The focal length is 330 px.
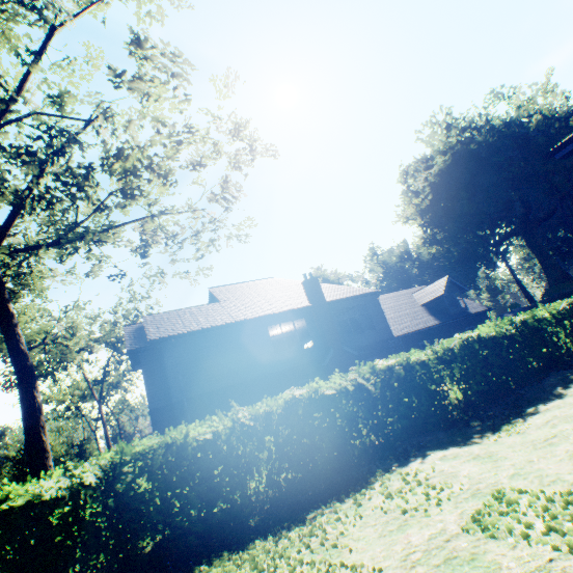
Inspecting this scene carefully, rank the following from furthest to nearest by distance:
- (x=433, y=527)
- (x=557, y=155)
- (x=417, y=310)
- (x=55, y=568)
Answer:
(x=417, y=310) > (x=55, y=568) > (x=433, y=527) > (x=557, y=155)

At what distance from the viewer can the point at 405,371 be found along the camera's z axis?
36.8 ft

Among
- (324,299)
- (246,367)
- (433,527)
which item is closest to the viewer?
(433,527)

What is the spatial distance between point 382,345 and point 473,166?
32.2 m

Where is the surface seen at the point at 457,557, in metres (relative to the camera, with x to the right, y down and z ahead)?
(2.05, 3.27, 4.12)

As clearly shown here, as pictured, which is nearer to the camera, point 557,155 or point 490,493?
point 557,155

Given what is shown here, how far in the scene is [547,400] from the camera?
10.4m

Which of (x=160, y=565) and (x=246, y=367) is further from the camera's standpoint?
(x=246, y=367)

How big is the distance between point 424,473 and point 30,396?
982 centimetres

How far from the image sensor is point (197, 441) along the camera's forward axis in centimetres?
836

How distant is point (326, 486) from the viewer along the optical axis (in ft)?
26.8

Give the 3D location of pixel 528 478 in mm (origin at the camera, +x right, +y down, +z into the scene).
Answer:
(3877, 3072, 5506)

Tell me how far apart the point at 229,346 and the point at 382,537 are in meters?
15.0

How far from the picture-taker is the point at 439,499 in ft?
18.6

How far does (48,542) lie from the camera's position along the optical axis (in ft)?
22.1

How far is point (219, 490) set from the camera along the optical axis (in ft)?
26.0

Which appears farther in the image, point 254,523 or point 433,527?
point 254,523

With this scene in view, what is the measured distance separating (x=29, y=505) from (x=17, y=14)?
9736 millimetres

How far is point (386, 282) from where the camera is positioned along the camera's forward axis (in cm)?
7445

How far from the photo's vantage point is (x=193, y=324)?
64.0 ft

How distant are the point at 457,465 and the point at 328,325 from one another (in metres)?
14.7

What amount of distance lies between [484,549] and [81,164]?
420 inches

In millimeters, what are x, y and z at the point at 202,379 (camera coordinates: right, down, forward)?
(-4605, 5096, 18143)
